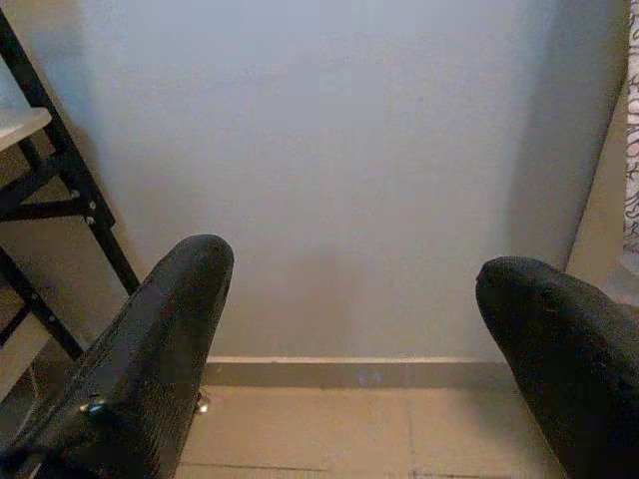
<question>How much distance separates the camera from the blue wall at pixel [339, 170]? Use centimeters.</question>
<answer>Around 58.5 centimeters.</answer>
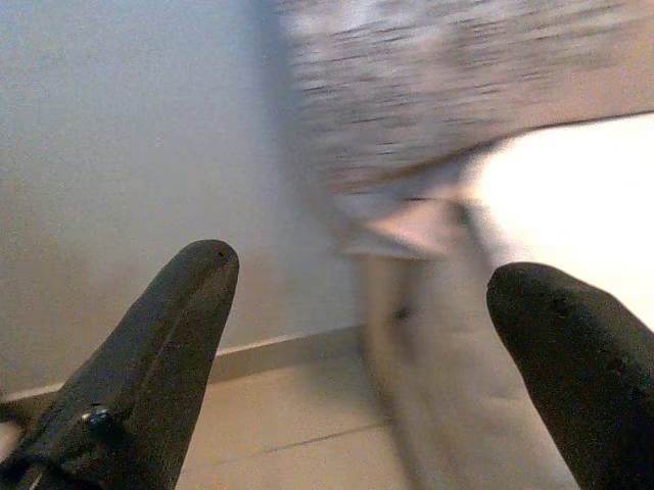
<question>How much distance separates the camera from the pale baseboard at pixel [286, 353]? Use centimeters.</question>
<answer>Around 86.8 centimeters.</answer>
